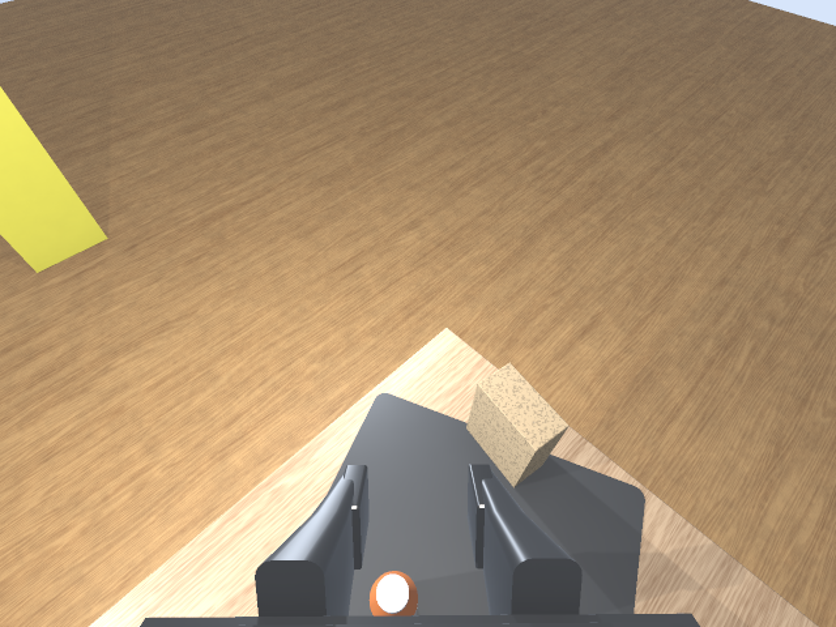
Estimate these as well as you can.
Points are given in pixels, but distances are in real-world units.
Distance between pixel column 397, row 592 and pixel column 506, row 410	22.3 centimetres
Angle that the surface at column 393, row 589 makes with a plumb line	90 degrees
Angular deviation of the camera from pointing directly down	37 degrees
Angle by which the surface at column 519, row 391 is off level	0 degrees
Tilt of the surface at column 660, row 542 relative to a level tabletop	0 degrees
